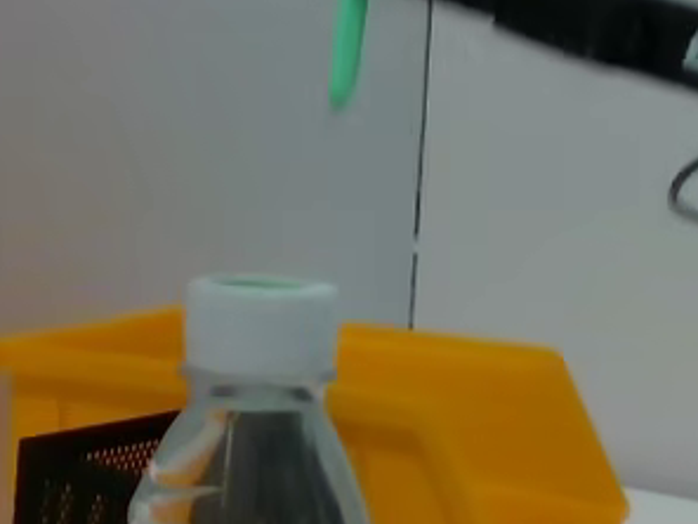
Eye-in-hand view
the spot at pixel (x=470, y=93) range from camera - 94.9 centimetres
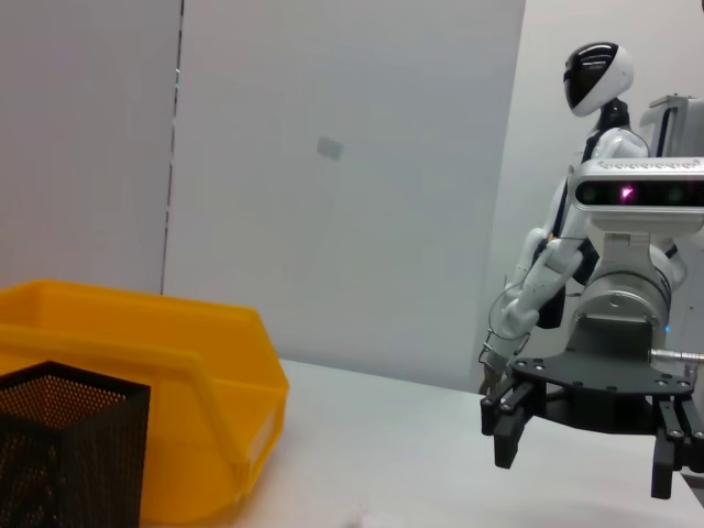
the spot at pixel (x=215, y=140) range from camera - 84.8 centimetres
